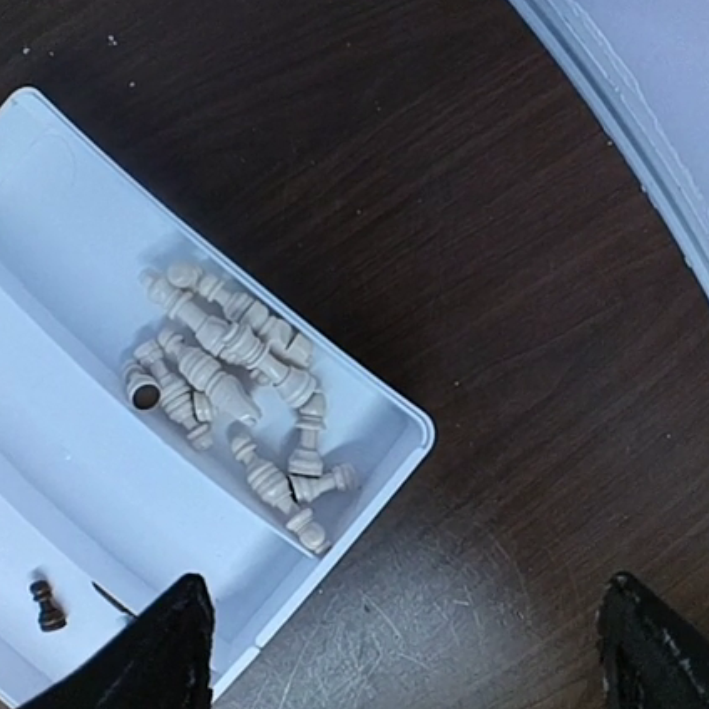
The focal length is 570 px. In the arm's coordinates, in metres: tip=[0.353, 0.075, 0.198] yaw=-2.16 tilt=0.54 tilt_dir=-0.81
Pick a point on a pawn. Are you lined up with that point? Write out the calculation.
Pawn: at (340, 479)
Spot straight below the gripper: (358, 460)
Gap right in the image ~ -0.009 m
Gap up in the image ~ -0.007 m
Image right, in the arm's axes = (cos(yaw), sin(yaw)) = (cos(-2.16), sin(-2.16)) = (-0.556, -0.831)
Image up, in the arm's axes = (-sin(yaw), cos(yaw)) = (0.831, -0.556)
Move = gap right * image right + gap up * image up = -0.009 * (-0.556, -0.831) + (-0.007) * (0.831, -0.556) = (-0.001, 0.011) m
Goal = tip + move = (0.353, 0.075) + (-0.001, 0.011) = (0.352, 0.086) m
Length of the move = sqrt((-0.001)**2 + 0.011**2) = 0.011 m
Lined up (within 0.02 m)? 0.011 < 0.02, so yes
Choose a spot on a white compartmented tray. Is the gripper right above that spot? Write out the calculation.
White compartmented tray: at (9, 462)
Spot straight below the gripper: (358, 460)
Gap right in the image ~ -0.191 m
Gap up in the image ~ -0.008 m
Image right, in the arm's axes = (cos(yaw), sin(yaw)) = (cos(-2.16), sin(-2.16)) = (-0.556, -0.831)
Image up, in the arm's axes = (-sin(yaw), cos(yaw)) = (0.831, -0.556)
Move = gap right * image right + gap up * image up = -0.191 * (-0.556, -0.831) + (-0.008) * (0.831, -0.556) = (0.100, 0.163) m
Goal = tip + move = (0.353, 0.075) + (0.100, 0.163) = (0.453, 0.238) m
Length of the move = sqrt(0.100**2 + 0.163**2) = 0.191 m
Lined up (within 0.02 m)? 0.191 >= 0.02, so no
